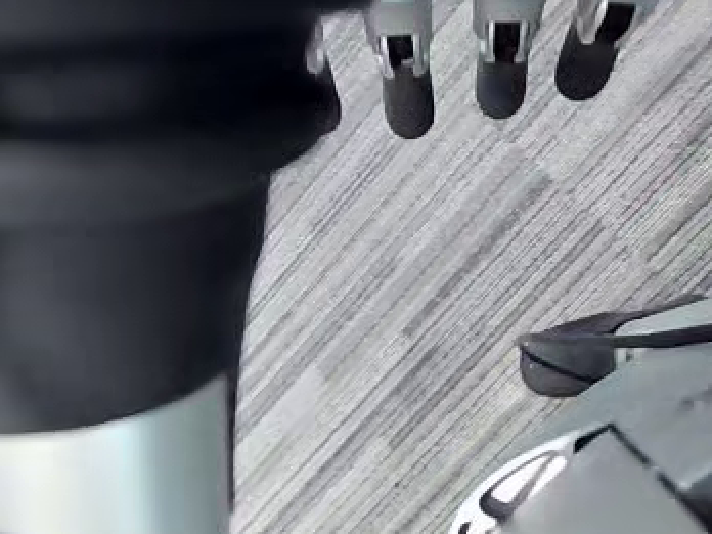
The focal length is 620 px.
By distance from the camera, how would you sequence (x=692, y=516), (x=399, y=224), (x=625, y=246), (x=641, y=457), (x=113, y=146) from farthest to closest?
1. (x=399, y=224)
2. (x=625, y=246)
3. (x=641, y=457)
4. (x=692, y=516)
5. (x=113, y=146)

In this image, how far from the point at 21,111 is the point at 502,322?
63.6 centimetres

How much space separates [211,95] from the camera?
50mm

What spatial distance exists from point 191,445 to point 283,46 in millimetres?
40

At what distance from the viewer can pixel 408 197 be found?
28.09 inches

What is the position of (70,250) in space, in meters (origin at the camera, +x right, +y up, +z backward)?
(-0.022, 0.001, -0.050)

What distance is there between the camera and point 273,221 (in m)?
0.803

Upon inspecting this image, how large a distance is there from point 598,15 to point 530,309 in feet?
1.711

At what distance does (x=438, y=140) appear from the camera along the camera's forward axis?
0.699 meters

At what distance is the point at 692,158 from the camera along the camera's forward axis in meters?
0.569

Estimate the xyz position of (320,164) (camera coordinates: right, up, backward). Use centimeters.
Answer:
(-4.3, 12.7, -77.5)

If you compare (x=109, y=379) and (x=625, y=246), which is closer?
(x=109, y=379)

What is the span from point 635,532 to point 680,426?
35 millimetres

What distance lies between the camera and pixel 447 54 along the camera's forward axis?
2.301 ft

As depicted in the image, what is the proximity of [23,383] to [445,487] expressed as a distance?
0.668 meters

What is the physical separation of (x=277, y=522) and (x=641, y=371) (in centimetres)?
65.7

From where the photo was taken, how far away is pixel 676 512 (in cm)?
12.1

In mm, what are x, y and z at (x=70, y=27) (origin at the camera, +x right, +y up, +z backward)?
(-19, 16, -44)

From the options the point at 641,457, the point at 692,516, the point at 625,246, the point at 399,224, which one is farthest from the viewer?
the point at 399,224

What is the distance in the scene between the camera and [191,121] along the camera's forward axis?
5.0 cm

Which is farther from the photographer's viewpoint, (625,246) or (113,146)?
(625,246)

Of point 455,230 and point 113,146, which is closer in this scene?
point 113,146

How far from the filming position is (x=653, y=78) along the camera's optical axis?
59.0 cm
